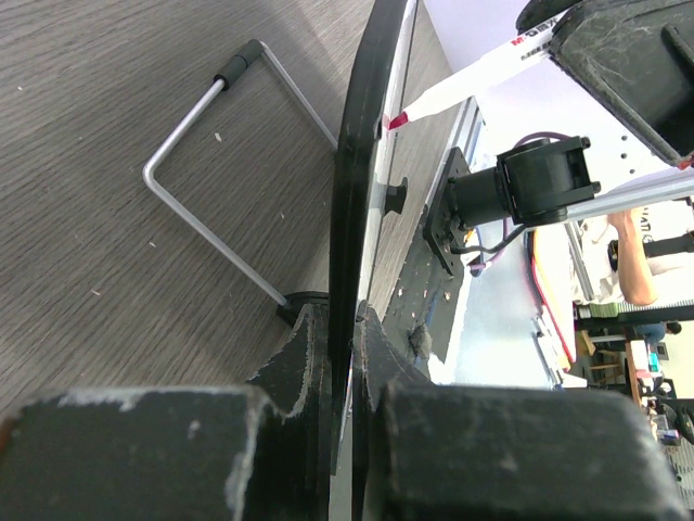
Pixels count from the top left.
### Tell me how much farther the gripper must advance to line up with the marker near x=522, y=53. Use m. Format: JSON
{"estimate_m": 0.052}

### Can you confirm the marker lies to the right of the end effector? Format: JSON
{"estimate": true}

